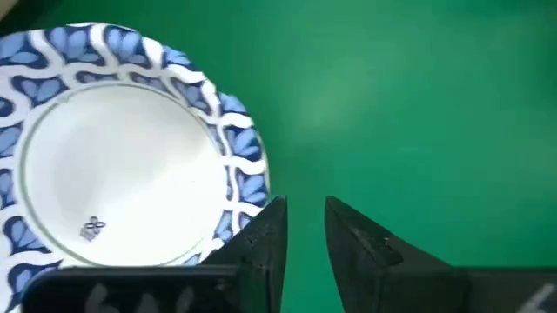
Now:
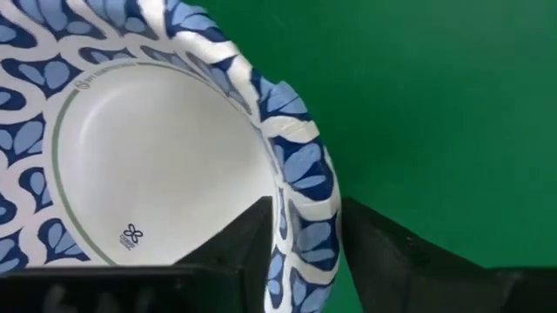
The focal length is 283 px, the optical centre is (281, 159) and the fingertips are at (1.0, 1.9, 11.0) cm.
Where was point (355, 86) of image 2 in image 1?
[265, 105]
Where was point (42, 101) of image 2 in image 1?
[26, 110]
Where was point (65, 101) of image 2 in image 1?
[44, 112]
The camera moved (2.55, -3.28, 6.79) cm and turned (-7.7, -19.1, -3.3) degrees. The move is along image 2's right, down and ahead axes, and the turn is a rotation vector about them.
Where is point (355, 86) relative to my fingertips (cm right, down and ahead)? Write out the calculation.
Match in image 1: (265, 105)
Lens distortion: small
Without the rotation = (265, 105) rotated by (7.7, 19.1, 3.3) degrees = (367, 63)
Shift in y = 63 - 86 = -23 px
Pixels from centre = 63 - 159 = -96 px
Depth = (focal length * move down - pixels from centre * move ahead) / shift = (283 * (-3.28) - (-96) * 6.79) / (-23) = (-928.24 - (-651.84)) / (-23) = -276.4 / (-23) = 12.0 cm
Right of the camera = (x - centre x) * depth / focal length = (355 - 281) * 12.0 / 283 = 3.1 cm
Down from the camera = (y - centre y) * depth / focal length = (86 - 159) * 12.0 / 283 = -3.1 cm
From the fingertips = (right, down, depth) - fingertips = (3.1, -3.1, 12.0) - (1.0, 1.9, 11.0) = (2.1, -5.0, 1.0) cm
Between the fingers? no
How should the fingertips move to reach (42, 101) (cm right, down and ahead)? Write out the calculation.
Match in image 1: (26, 110)
Lens distortion: small
Without the rotation = (26, 110) rotated by (7.7, 19.1, 3.3) degrees = (160, 73)
Shift in x = 160 - 42 = 118 px
Pixels from centre = 160 - 281 = -121 px
Depth = (focal length * move right - pixels from centre * move ahead) / shift = (283 * 2.55 - (-121) * 6.79) / 118 = (721.65 - (-821.59)) / 118 = 1543.24 / 118 = 13.1 cm
Right of the camera ≈ -11.2 cm
Down from the camera ≈ -2.8 cm
From the fingertips = (right, down, depth) - fingertips = (-11.2, -2.8, 13.1) - (1.0, 1.9, 11.0) = (-12.2, -4.7, 2.1) cm
Between the fingers? no
